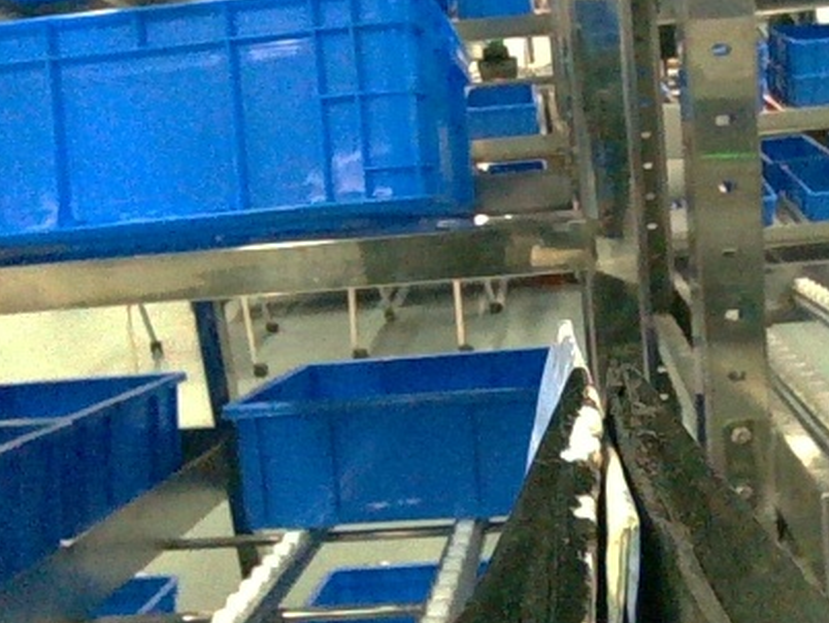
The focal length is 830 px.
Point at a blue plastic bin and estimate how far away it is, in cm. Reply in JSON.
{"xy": [289, 110], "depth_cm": 61.2}
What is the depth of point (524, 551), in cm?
6.8
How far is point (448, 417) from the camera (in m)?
1.121
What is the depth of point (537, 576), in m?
0.066
